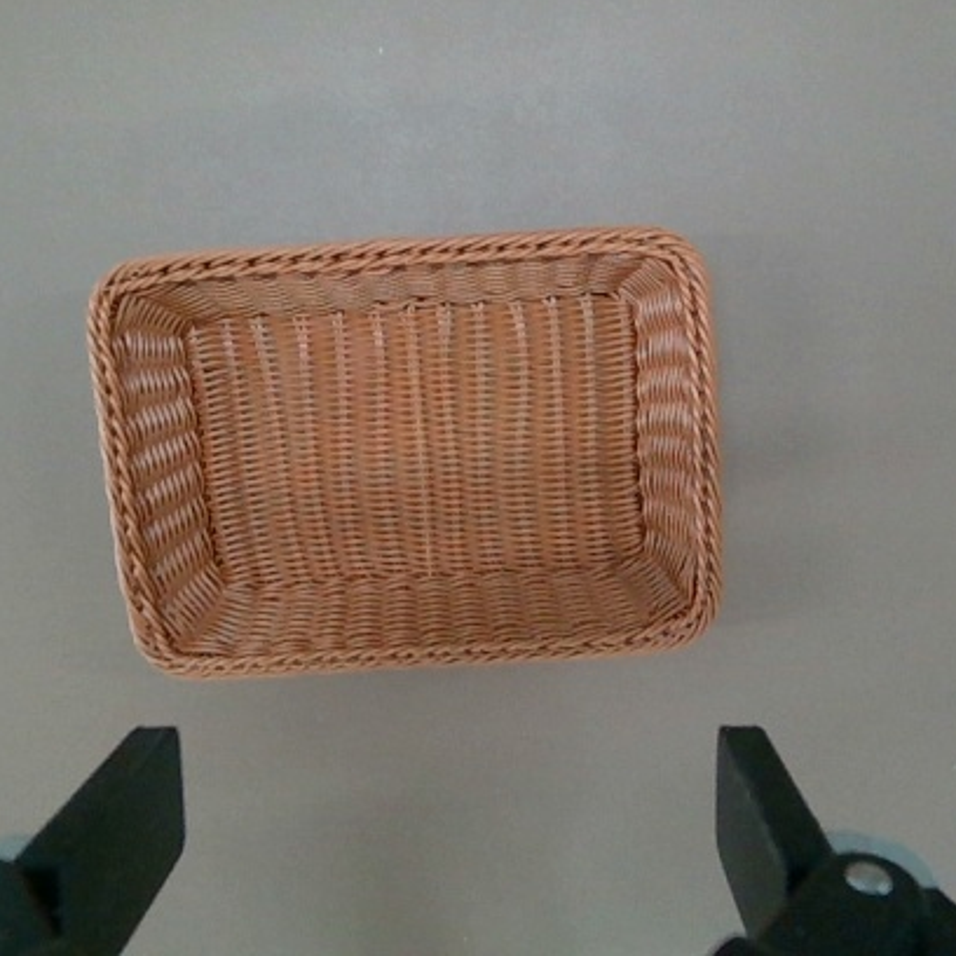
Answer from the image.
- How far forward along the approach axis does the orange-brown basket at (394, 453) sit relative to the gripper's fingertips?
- That'd be 0.400 metres.
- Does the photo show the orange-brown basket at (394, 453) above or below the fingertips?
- In the photo, the orange-brown basket at (394, 453) is above the fingertips.
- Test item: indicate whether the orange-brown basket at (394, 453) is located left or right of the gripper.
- Hmm, left.
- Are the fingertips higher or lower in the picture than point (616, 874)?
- The fingertips are higher in the picture.
